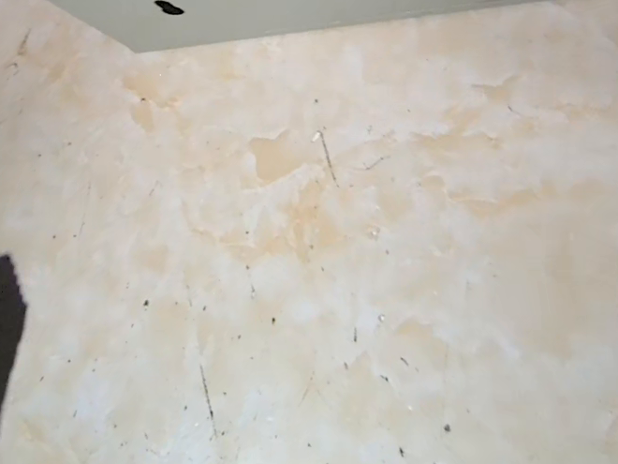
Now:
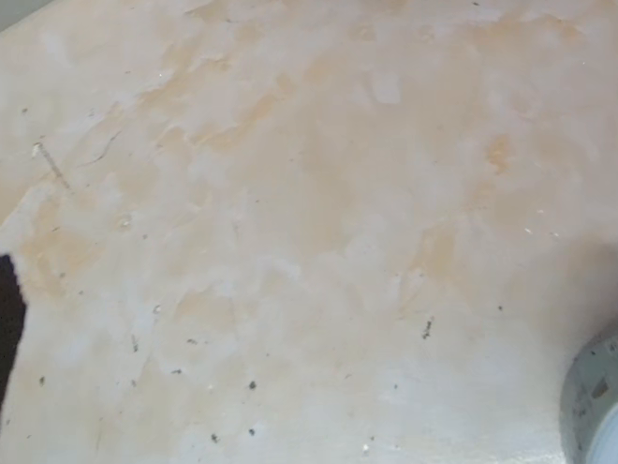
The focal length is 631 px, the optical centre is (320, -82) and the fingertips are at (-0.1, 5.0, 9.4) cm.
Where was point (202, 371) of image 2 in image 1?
[406, 390]
